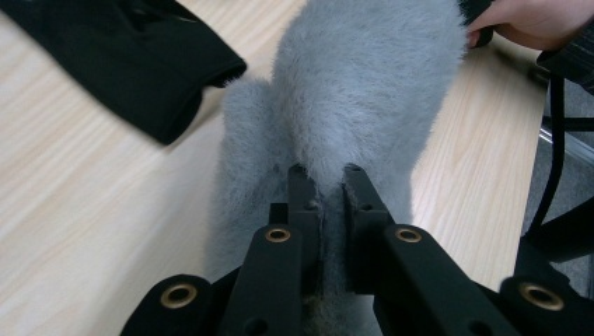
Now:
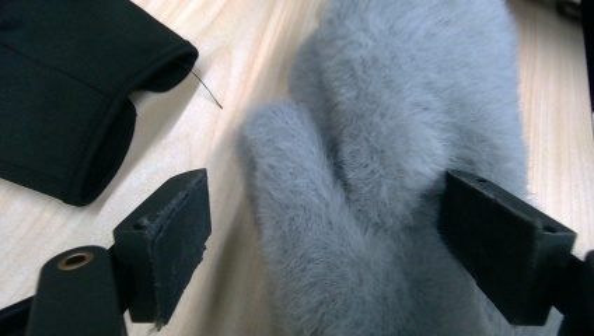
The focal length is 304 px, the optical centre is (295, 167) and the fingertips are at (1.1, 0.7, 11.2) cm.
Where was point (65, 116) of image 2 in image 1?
[166, 92]
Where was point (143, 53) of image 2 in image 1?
[215, 62]
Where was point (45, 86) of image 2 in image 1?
[161, 74]
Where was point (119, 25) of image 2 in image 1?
[204, 44]
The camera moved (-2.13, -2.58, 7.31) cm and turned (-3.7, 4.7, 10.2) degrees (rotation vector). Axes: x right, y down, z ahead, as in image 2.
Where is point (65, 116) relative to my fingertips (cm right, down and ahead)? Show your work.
Match in image 1: (166, 92)
Lens distortion: small
Corrected for the turn = (166, 92) rotated by (3.7, -4.7, -10.2) degrees = (119, 95)
Parallax in x = 119 - 65 = 54 px
Pixels from centre = 119 - 295 = -176 px
Depth = (focal length · move right - pixels from centre · move ahead) / parallax = (304 · (-2.13) - (-176) · 7.31) / 54 = (-647.52 - (-1286.56)) / 54 = 639.04 / 54 = 11.8 cm
Right of the camera = (x - centre x) · depth / focal length = (65 - 295) · 11.8 / 304 = -8.9 cm
Down from the camera = (y - centre y) · depth / focal length = (116 - 167) · 11.8 / 304 = -2.0 cm
Offset = (right, down, depth) - fingertips = (-8.9, -2.0, 11.8) - (1.1, 0.7, 11.2) = (-10.0, -2.7, 0.6) cm
If I closed now, would that point be between the fingertips? no
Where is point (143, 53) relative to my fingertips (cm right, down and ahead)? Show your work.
Match in image 1: (215, 62)
Lens distortion: small
Corrected for the turn = (215, 62) rotated by (3.7, -4.7, -10.2) degrees = (165, 55)
Parallax in x = 165 - 143 = 22 px
Pixels from centre = 165 - 295 = -130 px
Depth = (focal length · move right - pixels from centre · move ahead) / parallax = (304 · (-2.13) - (-130) · 7.31) / 22 = (-647.52 - (-950.3)) / 22 = 302.78 / 22 = 13.8 cm
Right of the camera = (x - centre x) · depth / focal length = (143 - 295) · 13.8 / 304 = -6.9 cm
Down from the camera = (y - centre y) · depth / focal length = (53 - 167) · 13.8 / 304 = -5.2 cm
Offset = (right, down, depth) - fingertips = (-6.9, -5.2, 13.8) - (1.1, 0.7, 11.2) = (-8.0, -5.9, 2.6) cm
If I closed now, would that point be between the fingertips? no
